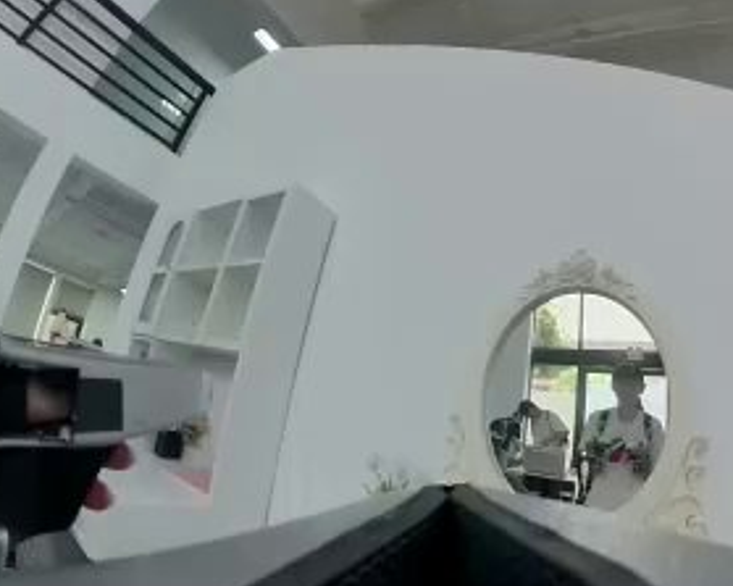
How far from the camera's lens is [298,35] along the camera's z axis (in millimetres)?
4850

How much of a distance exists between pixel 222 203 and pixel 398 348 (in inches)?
44.49

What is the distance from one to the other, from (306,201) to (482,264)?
0.775m

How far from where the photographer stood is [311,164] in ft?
6.568

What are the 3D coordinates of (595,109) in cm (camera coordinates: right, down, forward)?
(75.0, -63.6, 112.5)

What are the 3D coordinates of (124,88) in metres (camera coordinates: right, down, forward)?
(-2.203, -1.773, 3.170)

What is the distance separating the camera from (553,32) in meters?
4.127

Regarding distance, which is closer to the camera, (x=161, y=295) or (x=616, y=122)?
(x=616, y=122)

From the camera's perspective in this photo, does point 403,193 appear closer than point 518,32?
Yes

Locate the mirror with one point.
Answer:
[581,395]

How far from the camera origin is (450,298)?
3.891 feet

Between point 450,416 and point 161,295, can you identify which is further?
point 161,295

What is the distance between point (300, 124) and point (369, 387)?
5.520 ft

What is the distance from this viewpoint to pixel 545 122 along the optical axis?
1226mm

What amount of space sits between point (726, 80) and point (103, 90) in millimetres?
6489

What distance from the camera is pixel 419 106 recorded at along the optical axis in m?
1.675

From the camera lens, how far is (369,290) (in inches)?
55.52

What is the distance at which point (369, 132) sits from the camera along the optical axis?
181.1cm
